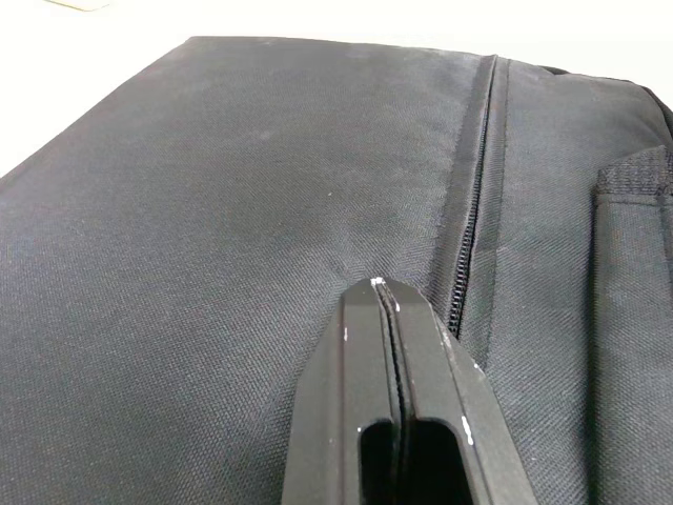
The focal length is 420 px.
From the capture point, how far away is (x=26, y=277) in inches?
4.63

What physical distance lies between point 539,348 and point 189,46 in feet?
0.79

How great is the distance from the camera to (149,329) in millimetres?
98

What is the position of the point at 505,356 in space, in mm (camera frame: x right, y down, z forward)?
(36, 23, 89)

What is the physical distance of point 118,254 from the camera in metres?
0.12

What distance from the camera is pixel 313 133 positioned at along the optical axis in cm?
15.5

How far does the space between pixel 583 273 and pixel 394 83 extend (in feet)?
0.38

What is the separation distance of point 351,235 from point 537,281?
0.05 metres

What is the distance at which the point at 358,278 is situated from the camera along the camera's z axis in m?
0.10

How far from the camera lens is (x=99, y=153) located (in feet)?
0.55

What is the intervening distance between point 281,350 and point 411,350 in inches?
1.41

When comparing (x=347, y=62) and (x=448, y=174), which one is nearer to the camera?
(x=448, y=174)

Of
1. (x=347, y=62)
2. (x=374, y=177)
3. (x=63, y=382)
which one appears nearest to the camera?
(x=63, y=382)

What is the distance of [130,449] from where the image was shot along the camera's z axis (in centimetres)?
8.2

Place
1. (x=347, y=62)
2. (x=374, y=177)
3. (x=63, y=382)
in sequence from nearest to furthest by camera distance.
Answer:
(x=63, y=382) → (x=374, y=177) → (x=347, y=62)

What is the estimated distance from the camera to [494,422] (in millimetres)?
59

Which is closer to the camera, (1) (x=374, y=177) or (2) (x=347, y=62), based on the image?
(1) (x=374, y=177)

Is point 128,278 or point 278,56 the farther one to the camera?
point 278,56

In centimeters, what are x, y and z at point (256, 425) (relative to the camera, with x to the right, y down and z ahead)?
(-1.6, 3.4, 8.1)

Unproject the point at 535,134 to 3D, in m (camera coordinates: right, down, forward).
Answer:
(0.072, -0.042, 0.148)

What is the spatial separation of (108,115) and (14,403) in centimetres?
14.5

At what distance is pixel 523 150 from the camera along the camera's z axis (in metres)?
0.14
